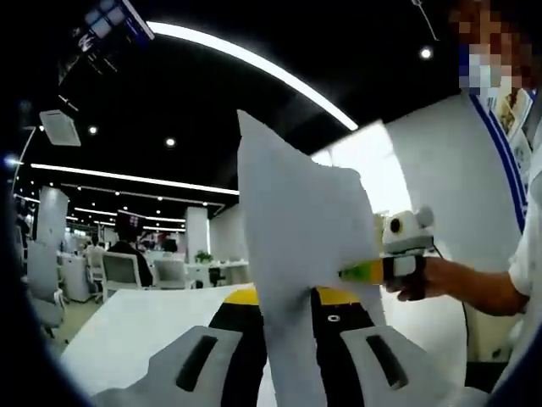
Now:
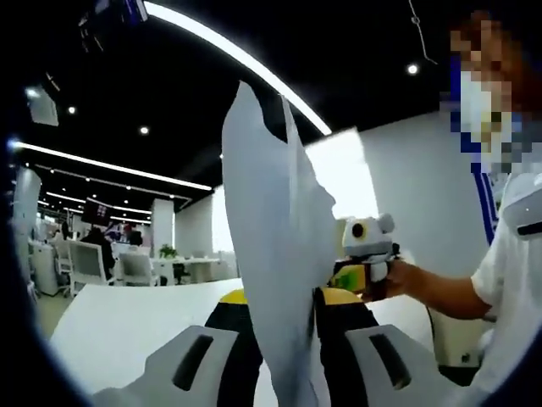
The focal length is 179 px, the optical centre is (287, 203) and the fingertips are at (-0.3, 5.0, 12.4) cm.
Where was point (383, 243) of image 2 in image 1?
[420, 238]
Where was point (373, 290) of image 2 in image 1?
[411, 287]
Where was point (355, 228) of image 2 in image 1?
[392, 223]
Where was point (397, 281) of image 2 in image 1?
[431, 277]
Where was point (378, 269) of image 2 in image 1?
[402, 263]
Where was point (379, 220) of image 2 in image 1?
[418, 215]
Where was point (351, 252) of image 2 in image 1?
[389, 248]
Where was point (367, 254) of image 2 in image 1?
[405, 249]
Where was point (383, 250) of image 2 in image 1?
[420, 244]
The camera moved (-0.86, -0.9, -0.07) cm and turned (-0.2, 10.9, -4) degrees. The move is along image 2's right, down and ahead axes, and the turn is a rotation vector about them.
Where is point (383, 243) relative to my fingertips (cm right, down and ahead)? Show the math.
In image 1: (420, 238)
Lens distortion: too large to triangulate
Depth by eye: about 24.6 cm
Right of the camera: about 14.9 cm
Down from the camera: about 6.2 cm
From the fingertips = (right, down, depth) - fingertips = (14.9, 6.2, 24.6) - (-0.3, 5.0, 12.4) = (15.2, 1.2, 12.2) cm
Would closing now pinch that exact spot? no
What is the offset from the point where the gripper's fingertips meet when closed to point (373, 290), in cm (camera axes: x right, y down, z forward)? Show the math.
In image 1: (411, 287)
Lens distortion: too large to triangulate
Depth by eye: about 24.7 cm
Right of the camera: about 14.3 cm
Down from the camera: about 14.3 cm
From the fingertips = (right, down, depth) - fingertips = (14.3, 14.3, 24.7) - (-0.3, 5.0, 12.4) = (14.6, 9.3, 12.3) cm
Would closing now pinch that exact spot? no
